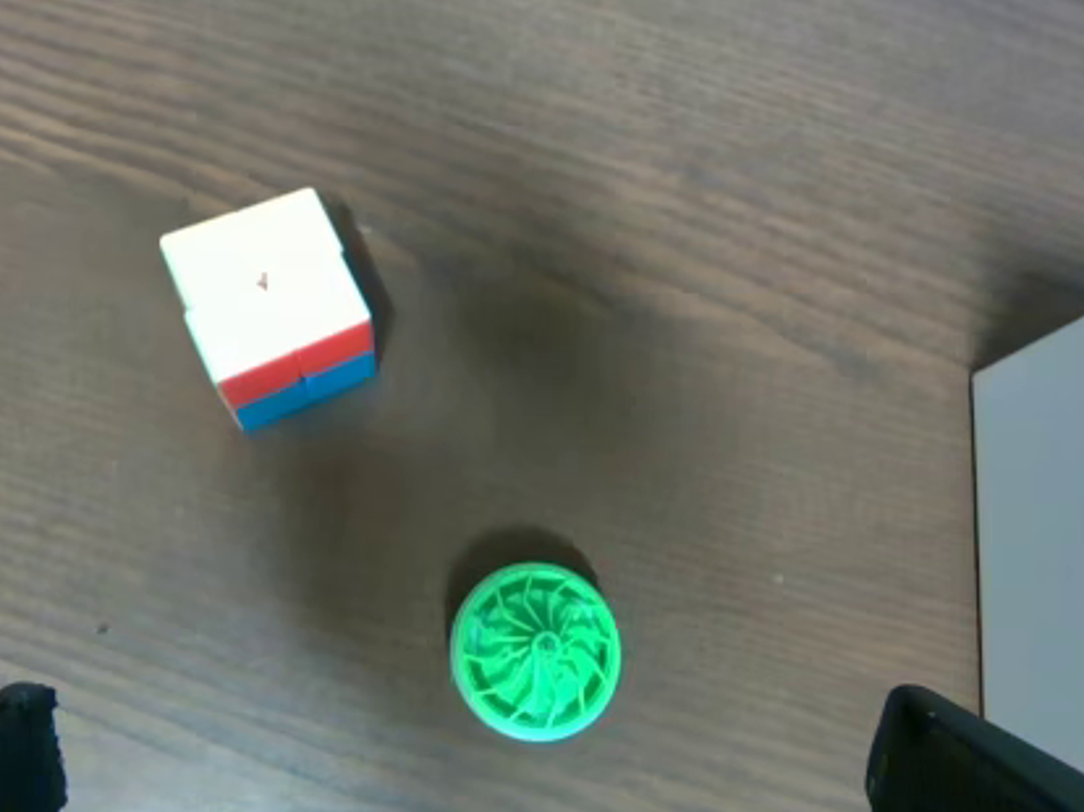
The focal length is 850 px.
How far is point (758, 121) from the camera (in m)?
0.348
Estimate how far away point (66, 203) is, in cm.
30.6
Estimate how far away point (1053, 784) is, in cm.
6.9
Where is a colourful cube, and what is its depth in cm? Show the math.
Location: (257, 268)
Edge pixels: (234, 212), (312, 401)
Apparent size = √((312 - 234)² + (401 - 212)²) = 204 px
Actual size ≈ 6.3 cm
Distance from the camera = focal length · actual size / apparent size = 850 · 6.3 / 204 = 26.2 cm
